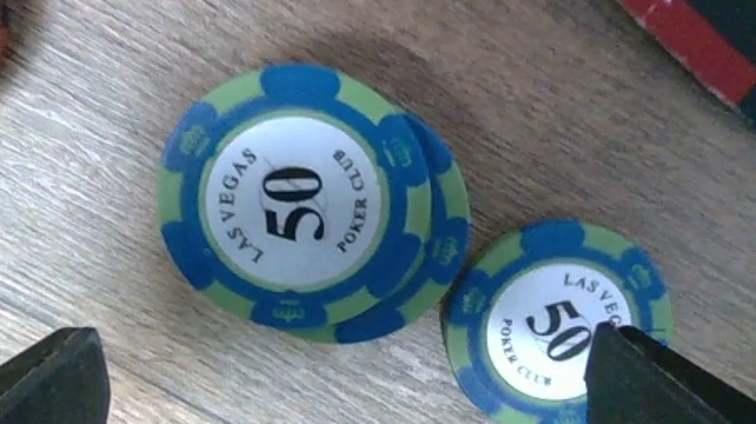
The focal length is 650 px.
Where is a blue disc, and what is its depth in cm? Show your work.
Position in the image: (296, 191)
Opposite edges: (161, 196), (429, 196)
Size in pixels = 429 − 161 = 268 px
Real size ≈ 3.9 cm
Depth = focal length × real size ÷ size in pixels = 650 × 3.9 ÷ 268 = 9.5 cm
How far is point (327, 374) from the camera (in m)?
0.12
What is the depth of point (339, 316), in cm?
9.8
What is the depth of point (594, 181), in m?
0.11
